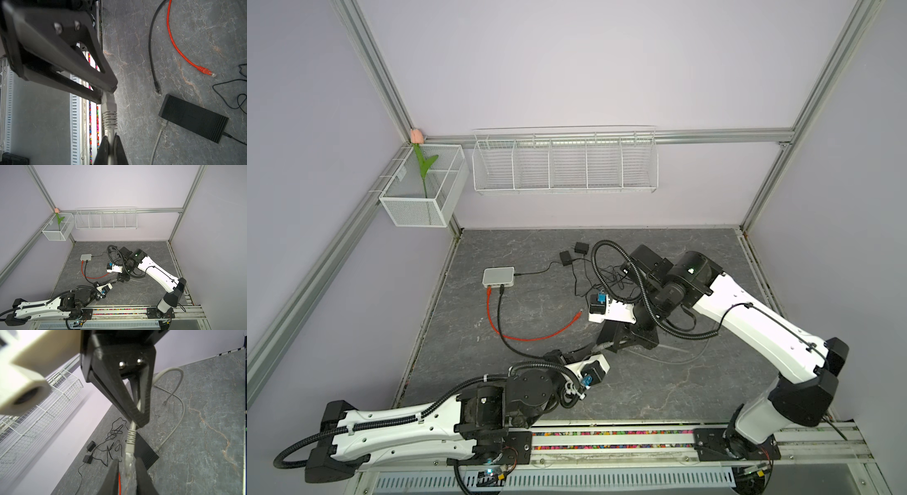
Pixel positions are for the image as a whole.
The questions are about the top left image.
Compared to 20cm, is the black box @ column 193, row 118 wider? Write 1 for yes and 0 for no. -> 0
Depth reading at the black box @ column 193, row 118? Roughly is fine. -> 26cm
